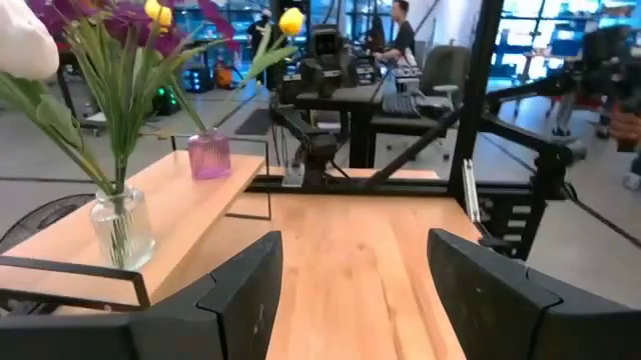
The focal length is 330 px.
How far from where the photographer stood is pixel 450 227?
0.70 meters

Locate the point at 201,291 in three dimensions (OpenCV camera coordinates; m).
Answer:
(-0.025, 0.022, 0.066)

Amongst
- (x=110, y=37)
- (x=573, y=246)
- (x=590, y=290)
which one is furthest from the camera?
(x=573, y=246)

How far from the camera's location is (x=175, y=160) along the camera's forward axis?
61.7cm

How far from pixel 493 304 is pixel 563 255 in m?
2.51

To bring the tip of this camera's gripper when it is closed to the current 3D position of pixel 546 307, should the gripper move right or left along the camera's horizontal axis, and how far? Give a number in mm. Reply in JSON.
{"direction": "right", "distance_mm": 30}

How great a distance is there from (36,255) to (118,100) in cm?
20.1

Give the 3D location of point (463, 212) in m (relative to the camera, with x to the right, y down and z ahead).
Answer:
(0.330, 0.069, 0.760)

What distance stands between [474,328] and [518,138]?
870 millimetres

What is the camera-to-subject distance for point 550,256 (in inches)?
79.70

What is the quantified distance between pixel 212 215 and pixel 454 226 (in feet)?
1.68

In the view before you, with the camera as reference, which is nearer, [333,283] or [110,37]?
[110,37]

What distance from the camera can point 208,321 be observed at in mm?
55

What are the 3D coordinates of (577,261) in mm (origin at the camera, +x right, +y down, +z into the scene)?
(1571, 484, 1981)

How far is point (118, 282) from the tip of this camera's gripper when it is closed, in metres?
0.30

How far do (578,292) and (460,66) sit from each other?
344.9 centimetres

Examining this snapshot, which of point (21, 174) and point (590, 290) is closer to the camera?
point (590, 290)

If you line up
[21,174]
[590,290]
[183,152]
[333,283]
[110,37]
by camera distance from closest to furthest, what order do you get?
[110,37] → [333,283] → [183,152] → [590,290] → [21,174]

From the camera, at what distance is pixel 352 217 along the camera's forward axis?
2.390ft

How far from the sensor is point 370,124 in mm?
1308

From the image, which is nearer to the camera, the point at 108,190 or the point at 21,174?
the point at 108,190

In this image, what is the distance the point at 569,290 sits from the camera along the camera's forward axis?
6.3 cm

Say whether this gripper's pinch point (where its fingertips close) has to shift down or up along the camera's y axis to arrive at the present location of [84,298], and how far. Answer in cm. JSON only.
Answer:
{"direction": "down", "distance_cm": 8.9}

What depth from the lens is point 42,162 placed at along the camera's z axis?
10.013ft

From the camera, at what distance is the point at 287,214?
2.415 ft

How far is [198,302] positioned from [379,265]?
550mm

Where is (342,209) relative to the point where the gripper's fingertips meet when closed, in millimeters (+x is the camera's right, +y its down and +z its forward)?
(34, 42, 651)
